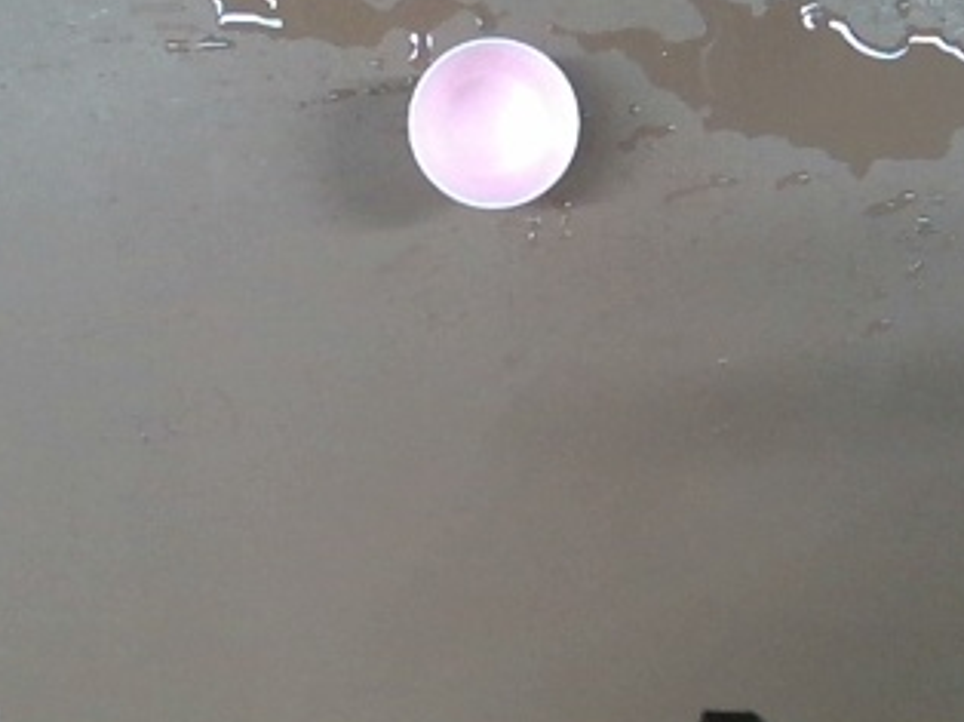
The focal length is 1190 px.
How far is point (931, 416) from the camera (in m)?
0.646
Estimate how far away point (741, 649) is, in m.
0.668
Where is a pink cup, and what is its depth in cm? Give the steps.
Location: (492, 112)
Opposite edges: (409, 122), (578, 122)
Span in pixels = 578 - 409 = 169 px
Physical span ≈ 7.8 cm
Distance = focal length × physical span / span in pixels = 1190 × 7.8 / 169 = 54.9 cm
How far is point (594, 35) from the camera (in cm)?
61.3
